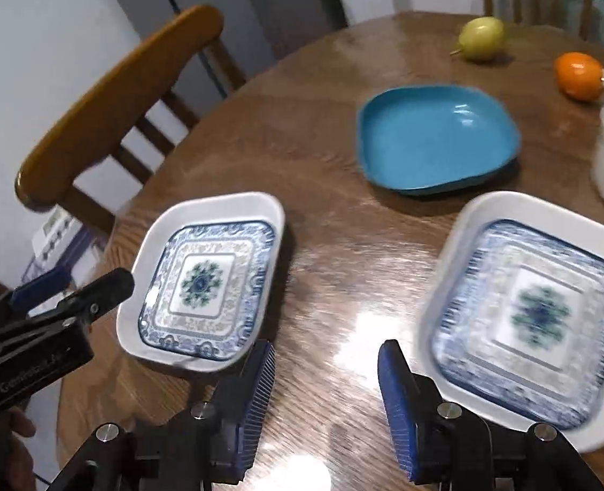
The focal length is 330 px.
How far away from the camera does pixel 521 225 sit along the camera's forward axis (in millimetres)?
194

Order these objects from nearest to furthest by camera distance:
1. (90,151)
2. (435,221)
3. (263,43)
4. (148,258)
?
(435,221) → (148,258) → (90,151) → (263,43)

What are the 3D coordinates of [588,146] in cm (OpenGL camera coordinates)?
(26.2, 9.8, -21.0)

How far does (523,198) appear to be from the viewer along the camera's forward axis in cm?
18.9

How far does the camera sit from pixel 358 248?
0.233 m

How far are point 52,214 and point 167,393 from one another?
1.455 m

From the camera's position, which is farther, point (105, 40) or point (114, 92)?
point (105, 40)

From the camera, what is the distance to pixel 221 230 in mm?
284

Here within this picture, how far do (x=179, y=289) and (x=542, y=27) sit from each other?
63.2 cm

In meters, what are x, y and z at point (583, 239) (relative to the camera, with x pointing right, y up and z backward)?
(0.192, 0.007, -0.166)

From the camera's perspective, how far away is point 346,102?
340 mm

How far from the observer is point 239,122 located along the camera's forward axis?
0.391 metres

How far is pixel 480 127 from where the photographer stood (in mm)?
246

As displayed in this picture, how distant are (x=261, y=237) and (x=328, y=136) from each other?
129 millimetres

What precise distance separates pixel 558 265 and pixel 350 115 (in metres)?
0.245

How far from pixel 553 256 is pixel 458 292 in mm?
75

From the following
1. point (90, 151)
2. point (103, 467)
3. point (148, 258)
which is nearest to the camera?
point (103, 467)

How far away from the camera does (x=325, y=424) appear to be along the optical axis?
17.4cm

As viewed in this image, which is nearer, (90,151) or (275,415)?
(275,415)

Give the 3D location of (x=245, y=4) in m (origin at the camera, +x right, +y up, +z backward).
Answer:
(-0.207, 0.813, -0.883)

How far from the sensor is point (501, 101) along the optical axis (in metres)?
0.272

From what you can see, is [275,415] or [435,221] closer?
[275,415]

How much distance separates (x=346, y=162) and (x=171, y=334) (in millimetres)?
209
